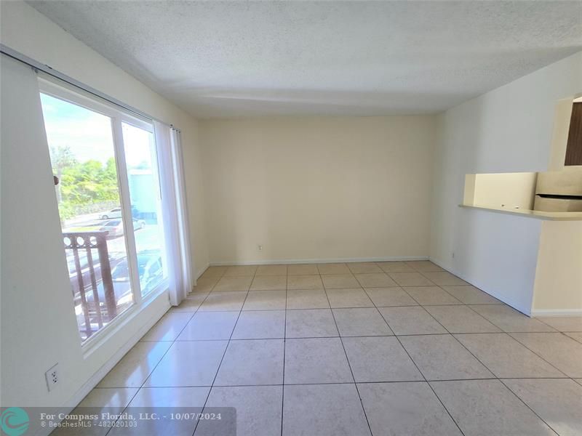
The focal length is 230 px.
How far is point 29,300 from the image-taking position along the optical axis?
128 centimetres

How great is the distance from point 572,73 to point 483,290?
240 cm

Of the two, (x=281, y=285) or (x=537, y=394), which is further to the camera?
(x=281, y=285)

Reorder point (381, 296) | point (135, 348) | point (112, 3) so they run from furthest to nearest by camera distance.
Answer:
point (381, 296), point (135, 348), point (112, 3)

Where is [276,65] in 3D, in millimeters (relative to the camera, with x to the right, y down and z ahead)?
(-123, -1316, 2021)

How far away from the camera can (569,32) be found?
1.65 metres

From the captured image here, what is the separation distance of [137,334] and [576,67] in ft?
15.0

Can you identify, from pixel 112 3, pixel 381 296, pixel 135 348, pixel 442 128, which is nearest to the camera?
pixel 112 3

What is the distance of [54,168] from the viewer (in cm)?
155

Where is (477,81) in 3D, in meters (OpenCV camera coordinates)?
(1.99, -1.46, 2.50)

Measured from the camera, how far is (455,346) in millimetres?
2031

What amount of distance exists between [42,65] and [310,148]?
10.3 ft

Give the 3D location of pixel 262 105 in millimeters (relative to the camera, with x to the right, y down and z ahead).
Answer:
(-372, -1501, 3105)

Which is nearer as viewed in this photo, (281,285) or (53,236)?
(53,236)

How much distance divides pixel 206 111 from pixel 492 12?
311 cm

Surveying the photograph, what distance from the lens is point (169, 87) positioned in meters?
2.46

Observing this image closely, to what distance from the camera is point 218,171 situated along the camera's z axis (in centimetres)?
398

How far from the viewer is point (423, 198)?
4078 mm

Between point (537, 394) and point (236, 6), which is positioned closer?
point (236, 6)

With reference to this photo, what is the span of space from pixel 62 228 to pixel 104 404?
121 cm

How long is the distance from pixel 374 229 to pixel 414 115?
199 centimetres

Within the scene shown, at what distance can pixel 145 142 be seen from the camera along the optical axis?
8.72 feet

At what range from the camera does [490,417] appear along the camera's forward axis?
143 centimetres
